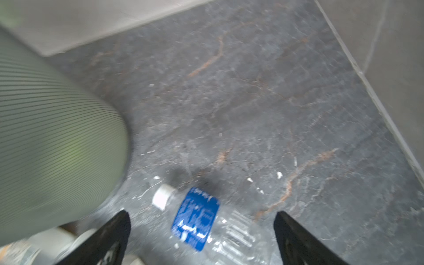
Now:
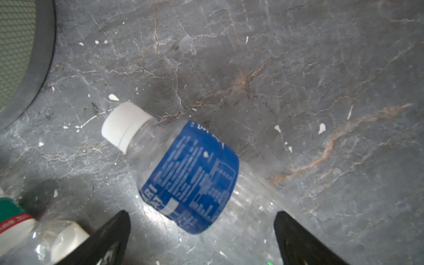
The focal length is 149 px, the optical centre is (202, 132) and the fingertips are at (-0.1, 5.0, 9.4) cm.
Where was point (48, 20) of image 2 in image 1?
[130, 148]
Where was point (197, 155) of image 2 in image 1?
[192, 208]
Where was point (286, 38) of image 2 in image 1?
[241, 129]
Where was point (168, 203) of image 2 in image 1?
[182, 234]
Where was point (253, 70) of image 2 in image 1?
[227, 149]
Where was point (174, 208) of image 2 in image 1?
[185, 237]
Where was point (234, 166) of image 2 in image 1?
[214, 210]
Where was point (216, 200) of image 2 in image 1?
[203, 230]
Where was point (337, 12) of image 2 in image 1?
[267, 110]
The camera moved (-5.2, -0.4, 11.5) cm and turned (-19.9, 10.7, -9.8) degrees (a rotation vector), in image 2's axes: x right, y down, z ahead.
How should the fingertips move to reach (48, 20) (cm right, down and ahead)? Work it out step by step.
Match in image 1: (130, 148)
Lens distortion: small, but non-square pixels can throw off triangulation
Estimated depth ≈ 12.0 cm
Right of the camera ≈ -12.4 cm
Down from the camera ≈ -8.5 cm
Offset = (right, down, depth) - fingertips = (-12.4, -8.5, 12.0) - (-0.1, 5.0, 9.4) = (-12.3, -13.5, 2.6) cm
Between the fingers? no
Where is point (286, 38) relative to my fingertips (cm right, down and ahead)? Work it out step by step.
Match in image 1: (241, 129)
Lens distortion: small
Without the rotation = (241, 129) rotated by (19.9, -10.7, 9.8) degrees = (218, 80)
Shift in x = 218 - 286 = -68 px
Pixels from centre = 218 - 202 = 16 px
Depth = (focal length * move right - pixels from centre * move ahead) / shift = (149 * (-5.2) - 16 * 11.5) / (-68) = (-774.8 - 184) / (-68) = -958.8 / (-68) = 14.1 cm
Right of the camera ≈ 8.0 cm
Down from the camera ≈ -8.3 cm
Offset = (right, down, depth) - fingertips = (8.0, -8.3, 14.1) - (-0.1, 5.0, 9.4) = (8.1, -13.3, 4.7) cm
Between the fingers? no
